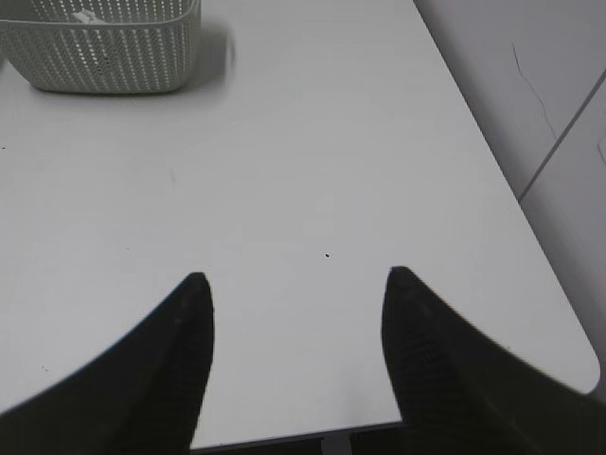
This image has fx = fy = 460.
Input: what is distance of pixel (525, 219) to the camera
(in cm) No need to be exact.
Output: 41 cm
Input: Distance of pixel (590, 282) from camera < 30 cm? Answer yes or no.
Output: no
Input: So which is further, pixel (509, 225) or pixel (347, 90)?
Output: pixel (347, 90)
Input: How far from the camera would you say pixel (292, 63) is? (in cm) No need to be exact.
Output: 55 cm
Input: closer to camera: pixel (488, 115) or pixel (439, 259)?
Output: pixel (439, 259)
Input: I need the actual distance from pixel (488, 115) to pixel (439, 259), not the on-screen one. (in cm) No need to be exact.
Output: 19 cm
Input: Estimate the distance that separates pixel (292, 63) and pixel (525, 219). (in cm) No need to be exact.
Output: 31 cm
